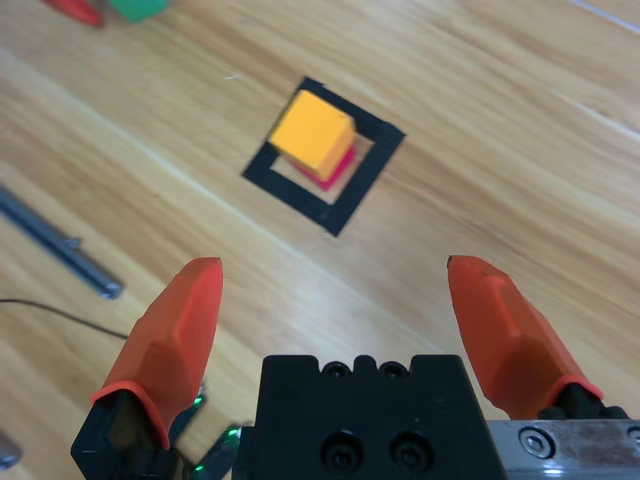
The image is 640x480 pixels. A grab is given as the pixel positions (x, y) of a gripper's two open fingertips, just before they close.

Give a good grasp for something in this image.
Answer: [[269, 180], [366, 103]]

